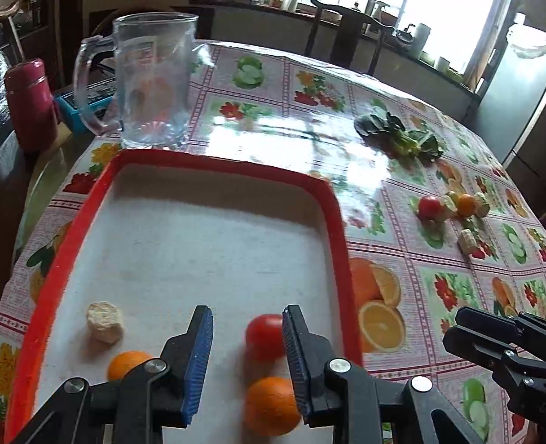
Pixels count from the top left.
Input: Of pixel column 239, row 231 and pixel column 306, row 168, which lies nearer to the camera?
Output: Pixel column 239, row 231.
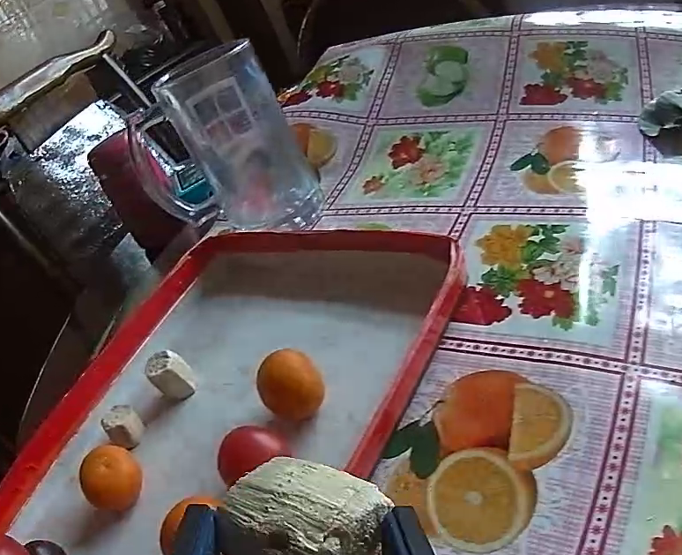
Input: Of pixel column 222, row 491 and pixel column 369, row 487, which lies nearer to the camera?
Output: Pixel column 369, row 487.
